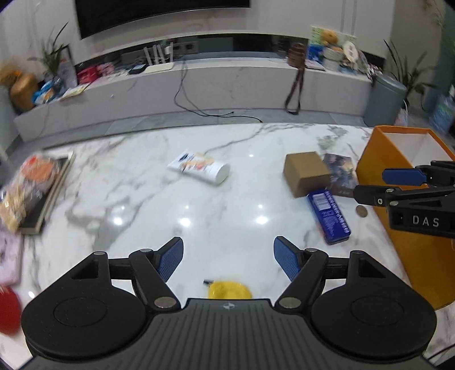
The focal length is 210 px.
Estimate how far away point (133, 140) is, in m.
0.450
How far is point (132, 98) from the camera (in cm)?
123.5
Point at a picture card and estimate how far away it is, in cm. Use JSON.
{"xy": [339, 173], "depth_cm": 32.8}
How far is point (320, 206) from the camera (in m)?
0.297
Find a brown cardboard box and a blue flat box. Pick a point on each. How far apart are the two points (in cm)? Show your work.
Brown cardboard box: at (306, 173), depth ≈ 29.9 cm
Blue flat box: at (330, 217), depth ≈ 28.3 cm
Difference in the image plane ≈ 7.3 cm
Depth difference = 29.9 - 28.3 = 1.6 cm
Straight-line distance = √(difference in the image plane² + depth difference²) = √(7.3² + 1.6²) = 7.5 cm
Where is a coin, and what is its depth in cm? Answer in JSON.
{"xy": [362, 211], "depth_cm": 30.2}
